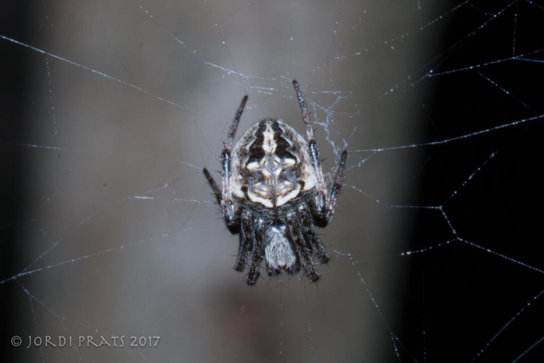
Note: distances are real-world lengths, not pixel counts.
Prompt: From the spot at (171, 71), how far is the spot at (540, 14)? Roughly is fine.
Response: The spot at (540, 14) lies at a distance from the spot at (171, 71) of about 1 inch.

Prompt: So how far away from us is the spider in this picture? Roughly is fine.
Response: The estimated depth of the spider from the camera is 1 inch.

